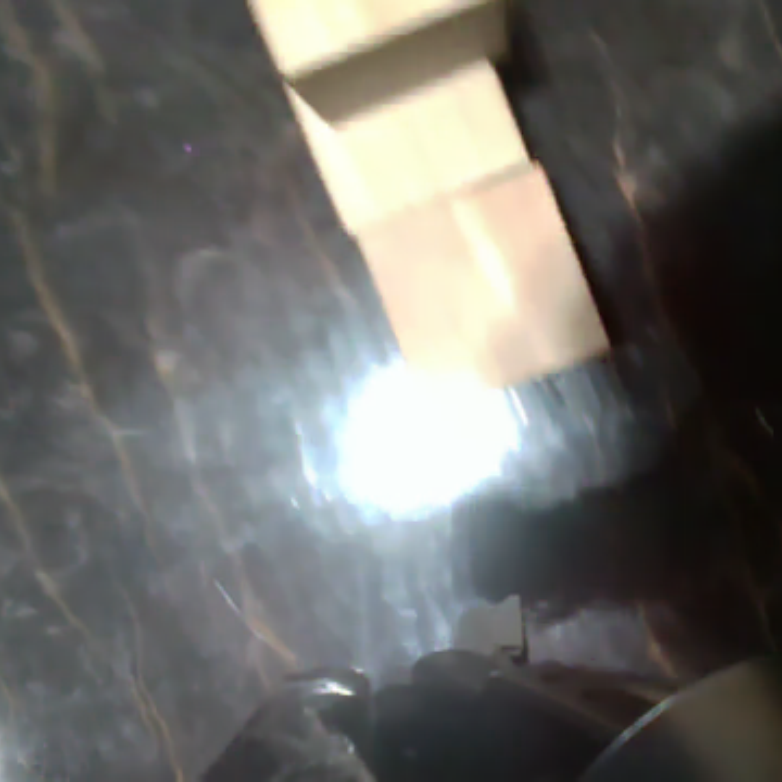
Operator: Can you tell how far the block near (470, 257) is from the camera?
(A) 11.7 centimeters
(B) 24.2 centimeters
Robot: (B)
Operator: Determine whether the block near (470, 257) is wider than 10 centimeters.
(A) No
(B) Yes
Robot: (A)
